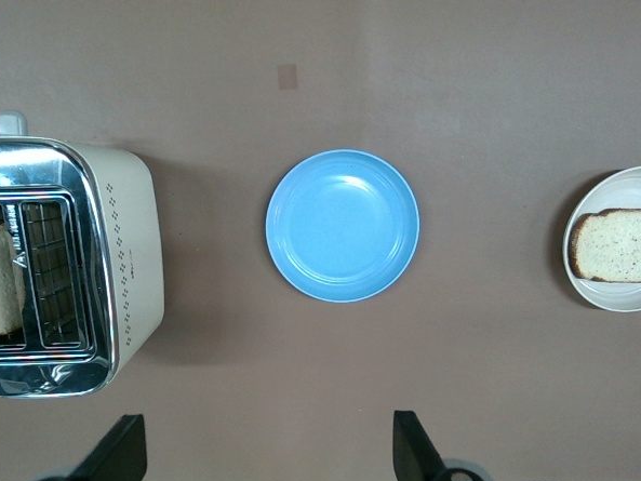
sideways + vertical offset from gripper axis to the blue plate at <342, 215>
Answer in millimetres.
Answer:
Shift 67 mm to the right and 91 mm up.
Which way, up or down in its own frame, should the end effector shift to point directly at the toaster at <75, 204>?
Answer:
To aim directly at the toaster at <75, 204>, the end effector must shift, in its own frame, up.
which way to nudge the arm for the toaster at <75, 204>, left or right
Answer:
Hmm, left.
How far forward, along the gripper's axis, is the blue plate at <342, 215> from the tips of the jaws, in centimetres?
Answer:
The blue plate at <342, 215> is 39.9 cm ahead.
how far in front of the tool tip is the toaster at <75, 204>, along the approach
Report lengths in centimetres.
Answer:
Approx. 21.8 cm.
